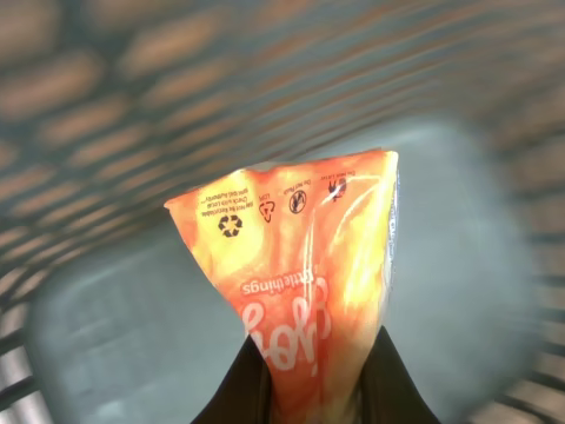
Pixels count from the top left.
(1) what is distance between the spot at (304,280) and the spot at (123,217)
Give it in metres.
Solution: 0.186
(2) Which is nearer to the camera, would you say: the spot at (221,28) or the spot at (123,217)?
Solution: spot at (221,28)
(3) depth of the spot at (304,280)
Give it in metres.
Solution: 0.068
(4) Between the spot at (221,28) and the spot at (433,320), what's the distance, in metres?
Solution: 0.261
